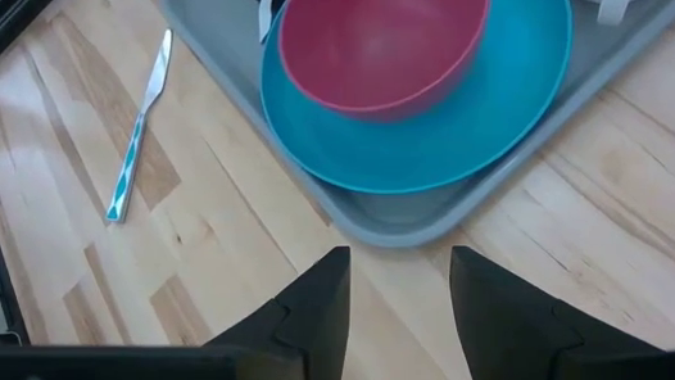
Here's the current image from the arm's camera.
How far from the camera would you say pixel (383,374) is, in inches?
11.9 inches
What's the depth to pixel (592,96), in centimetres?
28.9 centimetres
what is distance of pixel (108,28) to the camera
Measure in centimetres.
54.4 centimetres
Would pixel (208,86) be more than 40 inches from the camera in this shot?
No
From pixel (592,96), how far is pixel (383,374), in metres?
0.252 metres
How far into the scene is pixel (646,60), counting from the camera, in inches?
11.4 inches
